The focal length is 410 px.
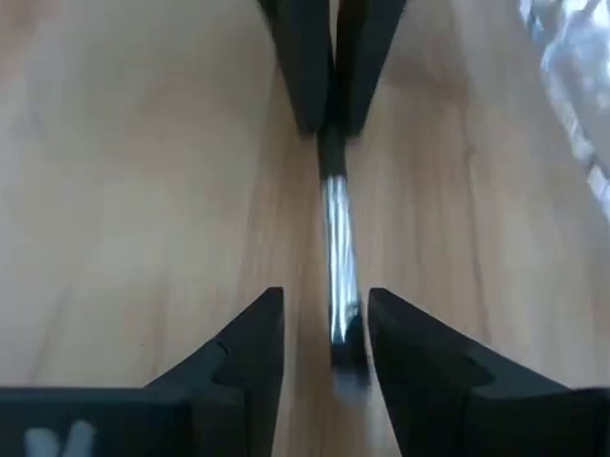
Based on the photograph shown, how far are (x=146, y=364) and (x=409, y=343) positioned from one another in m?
0.067

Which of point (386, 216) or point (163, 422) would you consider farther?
point (386, 216)

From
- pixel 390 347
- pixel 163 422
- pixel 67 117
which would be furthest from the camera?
pixel 67 117

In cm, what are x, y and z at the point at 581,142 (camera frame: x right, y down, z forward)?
(11.5, -3.6, 17.6)

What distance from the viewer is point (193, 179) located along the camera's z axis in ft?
0.429

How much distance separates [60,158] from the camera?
0.408 ft

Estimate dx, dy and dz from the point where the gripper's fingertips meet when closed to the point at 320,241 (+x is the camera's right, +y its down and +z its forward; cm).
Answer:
(-0.1, -1.5, 2.1)

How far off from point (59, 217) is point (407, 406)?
0.345ft

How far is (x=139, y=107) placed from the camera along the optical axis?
0.454 feet

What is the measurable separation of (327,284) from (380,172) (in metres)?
0.048

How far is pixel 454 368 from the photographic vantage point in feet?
0.213

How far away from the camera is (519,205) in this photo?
0.154 meters

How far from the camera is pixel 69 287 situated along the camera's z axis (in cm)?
10.8

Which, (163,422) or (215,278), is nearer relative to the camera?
(163,422)

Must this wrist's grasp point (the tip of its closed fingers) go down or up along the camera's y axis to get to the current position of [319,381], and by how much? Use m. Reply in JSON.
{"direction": "down", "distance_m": 0.023}

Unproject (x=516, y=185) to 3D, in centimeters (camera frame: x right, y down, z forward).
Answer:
(7.9, -1.6, 15.8)

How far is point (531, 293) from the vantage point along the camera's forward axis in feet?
0.453

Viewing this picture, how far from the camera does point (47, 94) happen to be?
0.437 feet

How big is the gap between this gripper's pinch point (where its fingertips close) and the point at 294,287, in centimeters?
1.5

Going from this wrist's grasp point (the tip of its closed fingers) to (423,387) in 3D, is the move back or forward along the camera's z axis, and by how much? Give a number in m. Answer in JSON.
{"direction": "back", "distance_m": 0.037}

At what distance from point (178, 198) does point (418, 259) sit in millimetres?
79

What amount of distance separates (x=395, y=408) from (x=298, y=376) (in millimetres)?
33

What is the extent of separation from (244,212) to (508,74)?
139mm

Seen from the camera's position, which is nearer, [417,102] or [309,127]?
[309,127]

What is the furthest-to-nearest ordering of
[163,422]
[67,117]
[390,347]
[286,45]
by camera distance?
[67,117], [286,45], [390,347], [163,422]

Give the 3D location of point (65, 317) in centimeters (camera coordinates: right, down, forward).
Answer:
(-6.3, 2.4, 10.5)

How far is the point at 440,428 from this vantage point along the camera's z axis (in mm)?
67
